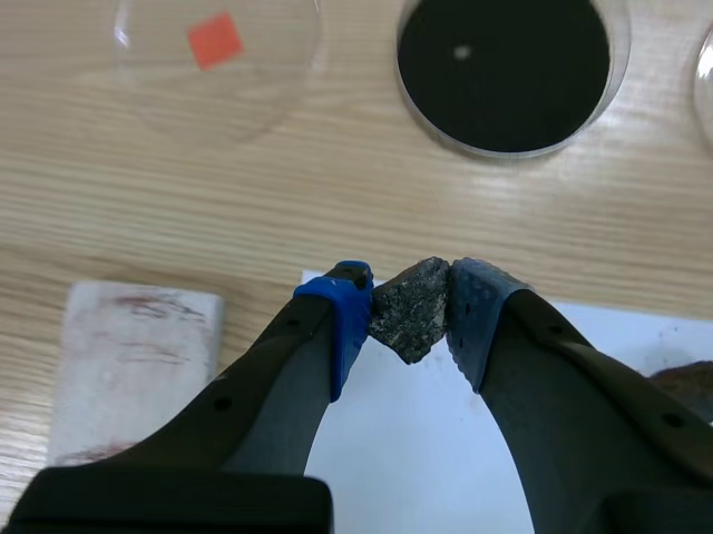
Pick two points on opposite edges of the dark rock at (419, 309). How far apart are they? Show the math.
Real span: about 2.2 cm
Edges: (372, 307), (445, 311)
Apparent span = sqrt((445 - 372)^2 + (311 - 307)^2) = 73 px
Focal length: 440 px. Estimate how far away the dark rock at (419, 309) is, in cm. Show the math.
Distance from the camera = focal length * real span / apparent span = 440 * 2.2 / 73 = 13.3 cm
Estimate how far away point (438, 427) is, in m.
0.18
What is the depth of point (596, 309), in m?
0.18
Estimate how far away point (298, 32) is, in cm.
18.9
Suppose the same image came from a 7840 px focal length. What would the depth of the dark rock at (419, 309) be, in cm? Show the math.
Distance from the camera = focal length * real span / apparent span = 7840 * 2.2 / 73 = 236.3 cm
